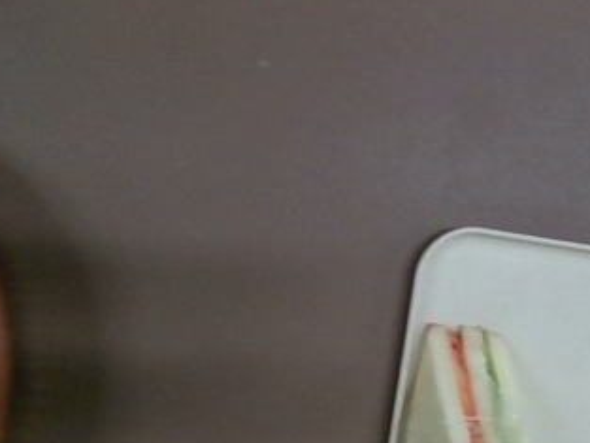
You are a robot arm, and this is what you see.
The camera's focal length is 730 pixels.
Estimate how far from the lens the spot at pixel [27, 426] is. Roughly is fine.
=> 0.45 m or so.
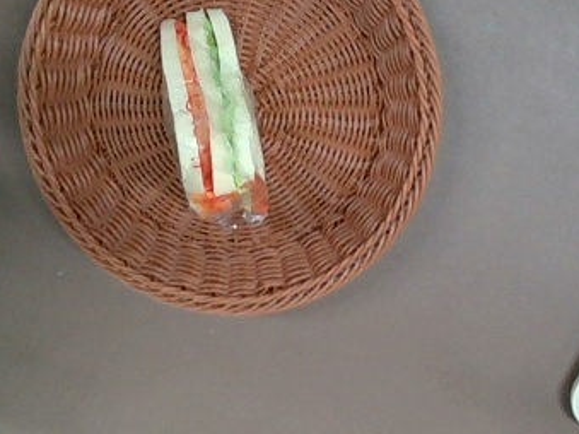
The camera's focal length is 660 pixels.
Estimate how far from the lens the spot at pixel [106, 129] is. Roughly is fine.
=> 0.51 m or so.
